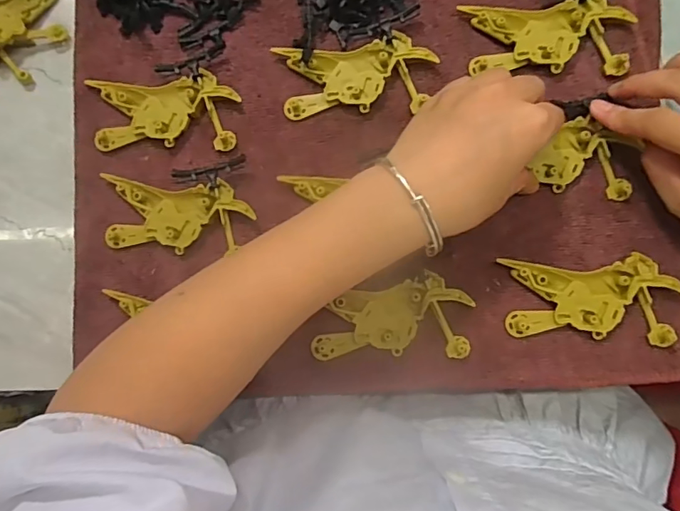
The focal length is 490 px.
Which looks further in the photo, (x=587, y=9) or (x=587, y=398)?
(x=587, y=398)

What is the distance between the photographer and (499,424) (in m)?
0.339

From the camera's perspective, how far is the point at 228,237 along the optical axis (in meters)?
0.322

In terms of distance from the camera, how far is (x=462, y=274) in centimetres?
31.4

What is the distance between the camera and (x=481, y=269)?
31.3 centimetres

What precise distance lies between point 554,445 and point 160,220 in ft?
0.972

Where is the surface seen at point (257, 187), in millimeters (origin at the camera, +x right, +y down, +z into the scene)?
(-56, -46, 325)

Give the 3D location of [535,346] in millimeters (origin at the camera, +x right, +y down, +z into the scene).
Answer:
(121, 56, 308)

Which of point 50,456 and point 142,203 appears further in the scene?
point 142,203

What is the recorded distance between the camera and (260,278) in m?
0.241

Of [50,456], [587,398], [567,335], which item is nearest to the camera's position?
[50,456]

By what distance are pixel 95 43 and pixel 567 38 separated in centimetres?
31.9

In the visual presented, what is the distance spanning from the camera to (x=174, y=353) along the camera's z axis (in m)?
0.232

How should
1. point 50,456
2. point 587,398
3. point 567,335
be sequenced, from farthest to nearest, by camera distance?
point 587,398
point 567,335
point 50,456

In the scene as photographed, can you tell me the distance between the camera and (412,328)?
0.309 meters

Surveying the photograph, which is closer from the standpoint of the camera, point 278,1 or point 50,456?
point 50,456

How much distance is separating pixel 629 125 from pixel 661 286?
0.328 feet

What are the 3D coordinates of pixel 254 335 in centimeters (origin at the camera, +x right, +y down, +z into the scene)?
(-4.2, 3.9, 24.0)

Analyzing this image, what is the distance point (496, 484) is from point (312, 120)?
242mm

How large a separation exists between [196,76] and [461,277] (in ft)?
0.720

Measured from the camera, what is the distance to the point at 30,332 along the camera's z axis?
0.332 metres

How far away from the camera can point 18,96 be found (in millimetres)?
344

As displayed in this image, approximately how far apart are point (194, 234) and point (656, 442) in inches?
15.63
